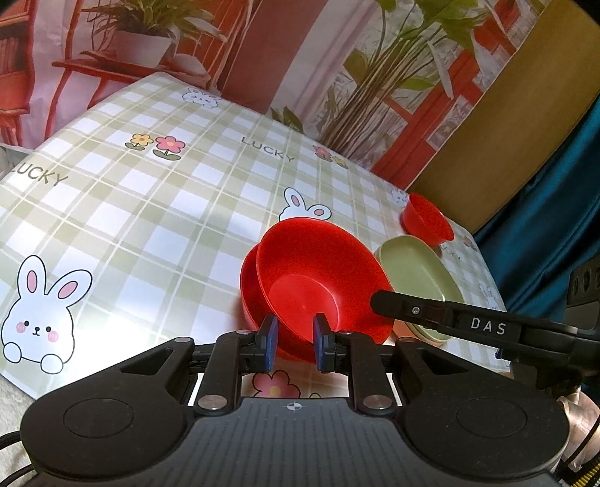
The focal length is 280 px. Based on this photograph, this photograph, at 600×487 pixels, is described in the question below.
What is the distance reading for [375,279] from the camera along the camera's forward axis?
0.21 m

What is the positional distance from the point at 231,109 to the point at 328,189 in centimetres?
23.6

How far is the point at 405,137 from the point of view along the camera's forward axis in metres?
0.55

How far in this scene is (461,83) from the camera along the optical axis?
42.9 cm

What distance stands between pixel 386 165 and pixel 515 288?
0.50m

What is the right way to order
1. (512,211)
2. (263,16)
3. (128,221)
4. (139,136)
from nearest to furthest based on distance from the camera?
(128,221), (139,136), (263,16), (512,211)

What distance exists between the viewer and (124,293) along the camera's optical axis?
0.565 ft

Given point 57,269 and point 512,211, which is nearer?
point 57,269

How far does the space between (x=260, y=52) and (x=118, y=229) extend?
442 millimetres

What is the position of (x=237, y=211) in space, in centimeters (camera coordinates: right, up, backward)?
(-6.2, 4.0, -29.0)

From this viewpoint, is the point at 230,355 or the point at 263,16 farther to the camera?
the point at 263,16

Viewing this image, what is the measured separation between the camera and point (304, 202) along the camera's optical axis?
1.196 ft

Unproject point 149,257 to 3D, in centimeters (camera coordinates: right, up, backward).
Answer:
(-11.8, -0.6, -20.3)

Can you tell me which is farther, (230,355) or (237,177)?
(237,177)

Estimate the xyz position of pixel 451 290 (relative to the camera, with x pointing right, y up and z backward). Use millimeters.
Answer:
(215, -56, -345)

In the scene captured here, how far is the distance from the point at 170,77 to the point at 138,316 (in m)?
0.51

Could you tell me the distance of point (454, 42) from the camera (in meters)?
0.36

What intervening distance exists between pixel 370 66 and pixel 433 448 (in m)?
0.58

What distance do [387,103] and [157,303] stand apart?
54.5 centimetres

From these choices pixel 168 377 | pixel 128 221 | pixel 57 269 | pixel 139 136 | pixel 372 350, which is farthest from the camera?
pixel 139 136

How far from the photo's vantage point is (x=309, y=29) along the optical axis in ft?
1.30

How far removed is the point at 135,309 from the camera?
17.0 centimetres

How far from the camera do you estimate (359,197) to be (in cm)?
45.7
